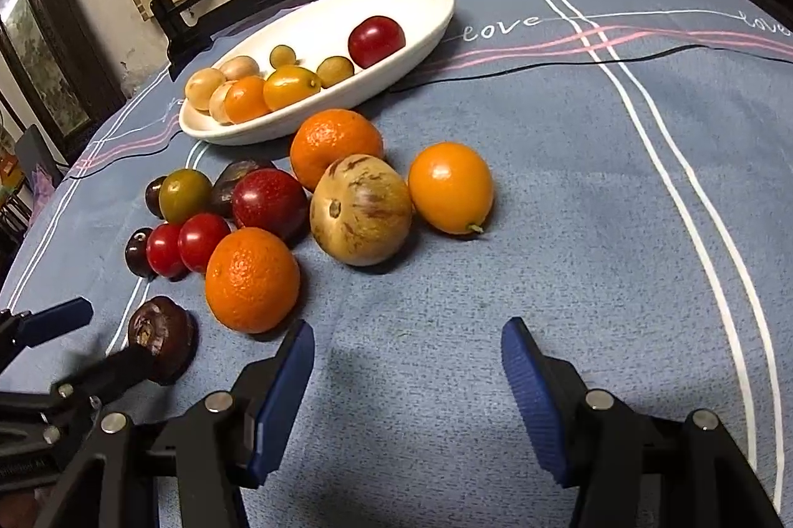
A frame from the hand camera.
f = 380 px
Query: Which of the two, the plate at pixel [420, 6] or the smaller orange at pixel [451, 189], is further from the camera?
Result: The plate.
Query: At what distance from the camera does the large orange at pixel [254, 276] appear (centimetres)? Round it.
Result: 14 cm.
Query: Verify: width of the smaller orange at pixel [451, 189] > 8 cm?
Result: No.
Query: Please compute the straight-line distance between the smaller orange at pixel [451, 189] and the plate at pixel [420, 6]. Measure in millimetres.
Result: 246 mm.
